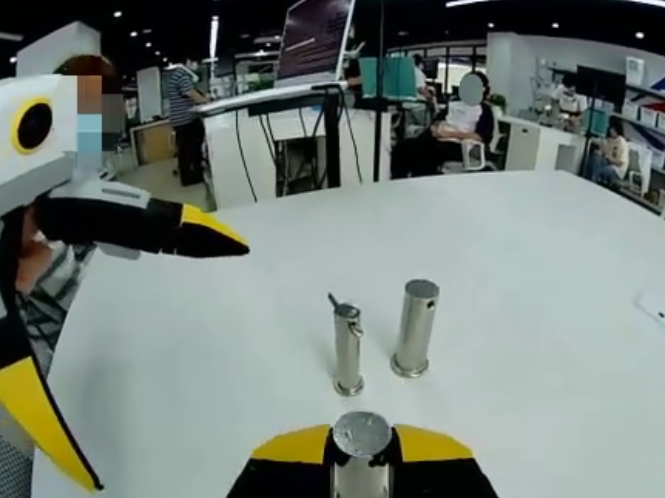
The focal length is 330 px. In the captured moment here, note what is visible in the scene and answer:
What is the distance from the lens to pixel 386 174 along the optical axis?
2.153 m

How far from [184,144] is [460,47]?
16.236 ft

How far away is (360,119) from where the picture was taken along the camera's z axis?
1.965 metres

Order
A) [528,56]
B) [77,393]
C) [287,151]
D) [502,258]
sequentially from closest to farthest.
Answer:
[77,393]
[502,258]
[287,151]
[528,56]

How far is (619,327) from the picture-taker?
21.5cm

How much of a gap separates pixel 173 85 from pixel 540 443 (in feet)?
11.430

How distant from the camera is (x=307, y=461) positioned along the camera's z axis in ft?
0.258

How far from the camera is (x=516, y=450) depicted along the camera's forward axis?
13.7 cm

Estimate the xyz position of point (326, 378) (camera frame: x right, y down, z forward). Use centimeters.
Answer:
(-0.4, 8.3, 19.8)

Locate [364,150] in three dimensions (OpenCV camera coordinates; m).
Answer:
(0.203, -0.637, 2.024)

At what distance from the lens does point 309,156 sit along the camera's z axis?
2267 millimetres

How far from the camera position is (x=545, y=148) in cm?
263.5

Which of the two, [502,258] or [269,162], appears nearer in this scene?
[502,258]

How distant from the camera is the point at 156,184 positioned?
351.8cm

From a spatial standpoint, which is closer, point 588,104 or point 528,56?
point 588,104

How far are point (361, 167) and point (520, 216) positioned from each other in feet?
5.542

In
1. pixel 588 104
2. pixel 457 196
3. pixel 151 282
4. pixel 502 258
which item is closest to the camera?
pixel 151 282

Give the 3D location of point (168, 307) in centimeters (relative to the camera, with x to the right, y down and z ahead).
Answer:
(-14.9, 5.0, 26.6)

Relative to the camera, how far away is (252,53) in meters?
4.497

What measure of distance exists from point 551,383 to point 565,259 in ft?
0.717

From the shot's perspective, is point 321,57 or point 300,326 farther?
point 321,57

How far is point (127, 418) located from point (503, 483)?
0.757ft

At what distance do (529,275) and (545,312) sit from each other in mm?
63
